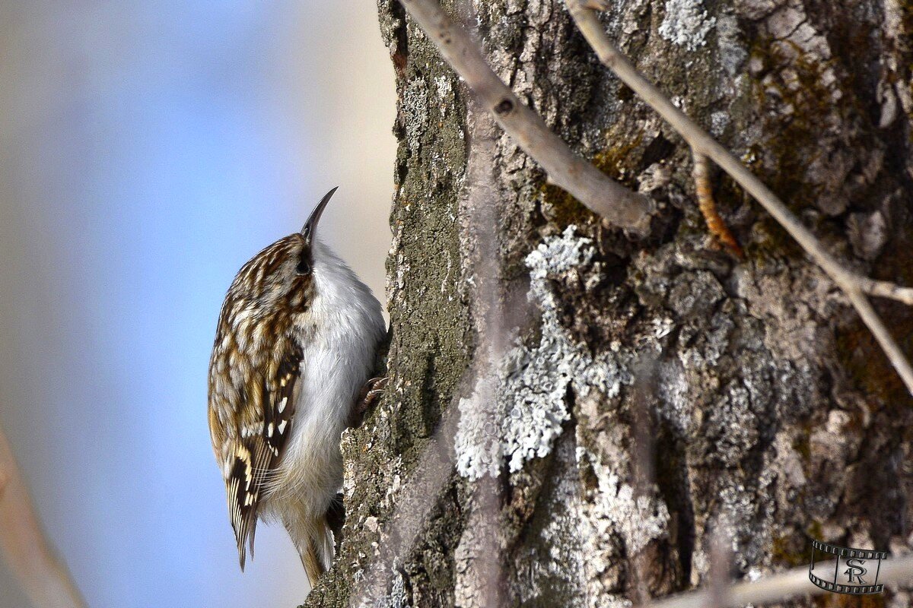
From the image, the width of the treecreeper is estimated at 0.05 m.
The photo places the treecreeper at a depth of 0.35 m.
